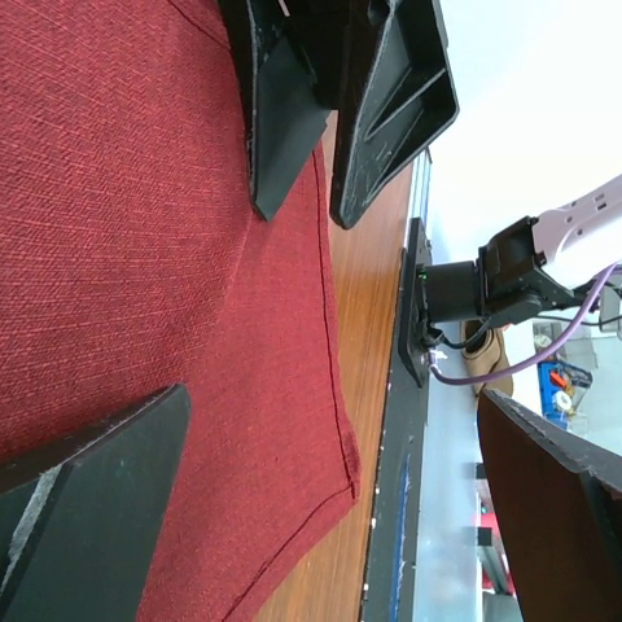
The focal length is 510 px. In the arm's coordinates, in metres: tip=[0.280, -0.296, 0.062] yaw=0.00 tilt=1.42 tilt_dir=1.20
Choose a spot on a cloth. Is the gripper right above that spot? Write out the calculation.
Cloth: pixel (112, 271)
Where the gripper would land: (173, 408)
Gap right in the image ≈ -0.035 m
Gap up in the image ≈ 0.035 m
Image right, in the arm's axes = (cos(yaw), sin(yaw)) = (cos(0.00), sin(0.00)) = (1.000, 0.000)
Image up, in the arm's axes = (-sin(yaw), cos(yaw)) = (0.000, 1.000)
Move = gap right × image right + gap up × image up = -0.035 × (1.000, 0.000) + 0.035 × (0.000, 1.000) = (-0.035, 0.035) m
Goal = tip + move = (0.280, -0.296) + (-0.035, 0.035) = (0.245, -0.261) m
Distance to move = √((-0.035)² + 0.035²) = 0.049 m
Lined up (within 0.02 m)? 0.049 ≥ 0.02, so no
